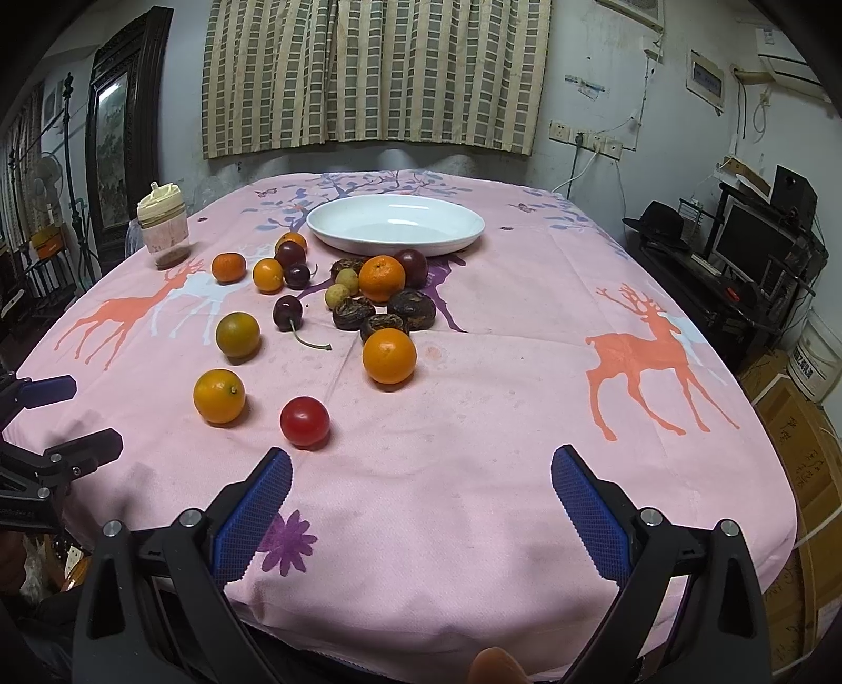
<question>how wide the orange citrus at pixel x=390, y=357 is? I need it in m. A rough figure will do. Answer in a sentence.</question>
<answer>The estimated width of the orange citrus at pixel x=390, y=357 is 0.04 metres.</answer>
<question>What is the distance between the camera and the tangerine at pixel x=267, y=274? I need it in m. A rough figure will do. Answer in a sentence.</question>
<answer>From where the picture was taken, the tangerine at pixel x=267, y=274 is about 0.30 metres away.</answer>
<question>Looking at this photo, is the orange citrus at pixel x=390, y=357 or the red cherry tomato farther from where the picture was taken? Answer in a sentence.</question>
<answer>Looking at the orange citrus at pixel x=390, y=357 and the red cherry tomato, the one further back is the orange citrus.</answer>
